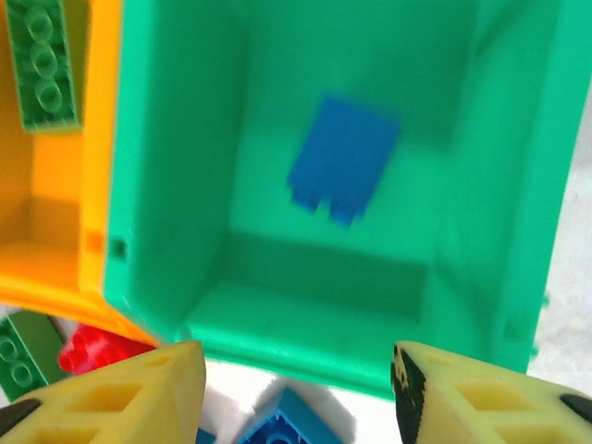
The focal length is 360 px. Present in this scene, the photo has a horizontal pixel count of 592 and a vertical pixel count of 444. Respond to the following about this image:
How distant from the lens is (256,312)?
0.16 m

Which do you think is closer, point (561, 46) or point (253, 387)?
point (561, 46)

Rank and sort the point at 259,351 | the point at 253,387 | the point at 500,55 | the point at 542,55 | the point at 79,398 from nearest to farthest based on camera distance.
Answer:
1. the point at 79,398
2. the point at 542,55
3. the point at 500,55
4. the point at 259,351
5. the point at 253,387

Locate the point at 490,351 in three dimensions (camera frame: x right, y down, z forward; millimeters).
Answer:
(52, 33, 94)

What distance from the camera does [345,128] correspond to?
0.13m

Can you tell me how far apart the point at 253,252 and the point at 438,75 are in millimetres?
115

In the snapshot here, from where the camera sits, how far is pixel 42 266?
17.6cm

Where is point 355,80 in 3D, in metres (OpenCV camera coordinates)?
(0.028, -0.063, 0.160)

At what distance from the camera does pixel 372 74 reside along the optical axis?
158 mm

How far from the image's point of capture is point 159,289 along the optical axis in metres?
0.12

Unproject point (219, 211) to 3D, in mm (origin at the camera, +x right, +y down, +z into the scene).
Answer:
(-32, -5, 164)

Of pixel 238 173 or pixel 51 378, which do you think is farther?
pixel 51 378

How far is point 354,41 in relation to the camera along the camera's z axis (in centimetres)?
15.8

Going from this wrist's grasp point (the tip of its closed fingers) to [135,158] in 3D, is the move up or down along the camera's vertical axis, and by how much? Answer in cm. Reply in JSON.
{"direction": "up", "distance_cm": 5.4}

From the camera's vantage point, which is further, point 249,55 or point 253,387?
point 253,387

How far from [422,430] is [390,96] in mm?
130

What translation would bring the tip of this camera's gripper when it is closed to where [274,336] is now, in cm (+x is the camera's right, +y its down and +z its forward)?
(-0.8, 0.9, 4.8)

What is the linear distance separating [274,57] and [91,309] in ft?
0.46

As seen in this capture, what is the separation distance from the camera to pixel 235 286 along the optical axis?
17.9 centimetres

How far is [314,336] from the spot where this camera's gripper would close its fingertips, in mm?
53

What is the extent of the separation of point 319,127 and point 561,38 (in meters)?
0.07

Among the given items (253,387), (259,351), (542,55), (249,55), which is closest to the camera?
(542,55)

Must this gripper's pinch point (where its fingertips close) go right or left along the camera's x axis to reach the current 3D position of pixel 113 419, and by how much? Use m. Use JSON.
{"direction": "left", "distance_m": 0.030}

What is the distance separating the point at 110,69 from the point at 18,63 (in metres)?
0.11

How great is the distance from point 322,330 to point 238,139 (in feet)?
0.31

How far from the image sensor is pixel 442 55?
0.15 m

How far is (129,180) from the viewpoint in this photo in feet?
0.34
